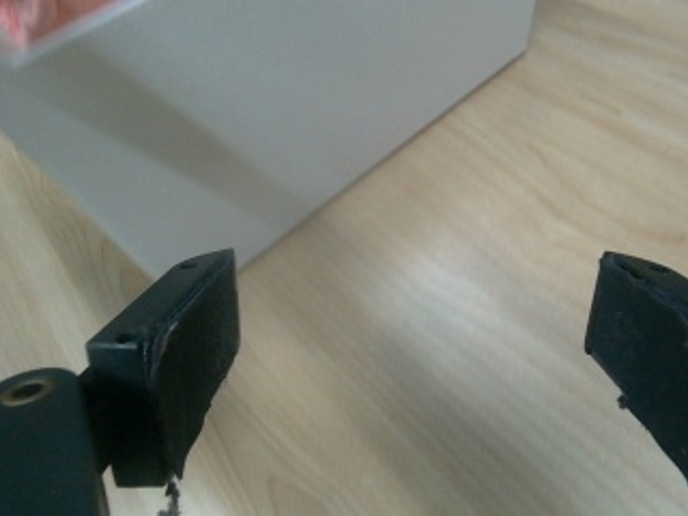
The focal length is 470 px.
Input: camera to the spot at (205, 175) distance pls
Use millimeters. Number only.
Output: 204
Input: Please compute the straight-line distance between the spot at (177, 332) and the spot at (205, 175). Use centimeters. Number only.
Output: 14.5
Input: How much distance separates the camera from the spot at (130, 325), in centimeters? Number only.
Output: 6.8
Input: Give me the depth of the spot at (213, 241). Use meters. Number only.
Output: 0.232
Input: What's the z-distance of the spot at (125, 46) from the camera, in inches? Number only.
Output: 5.9
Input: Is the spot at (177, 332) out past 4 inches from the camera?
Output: No.
